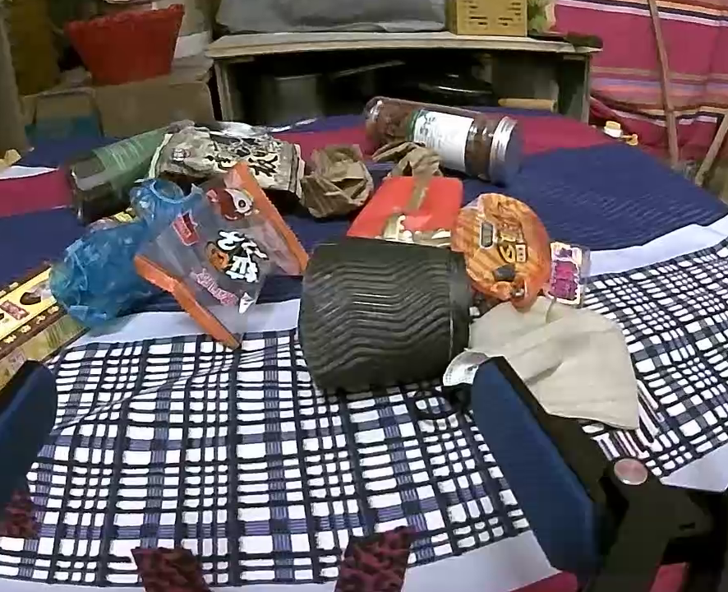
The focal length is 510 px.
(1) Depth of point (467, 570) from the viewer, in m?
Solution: 0.160 m
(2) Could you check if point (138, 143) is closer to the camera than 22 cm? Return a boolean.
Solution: false
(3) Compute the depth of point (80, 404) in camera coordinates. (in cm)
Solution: 21.7 cm
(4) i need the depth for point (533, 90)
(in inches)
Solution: 38.2 in
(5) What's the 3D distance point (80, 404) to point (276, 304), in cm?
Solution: 12.5 cm
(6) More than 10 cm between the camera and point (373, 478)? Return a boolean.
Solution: true
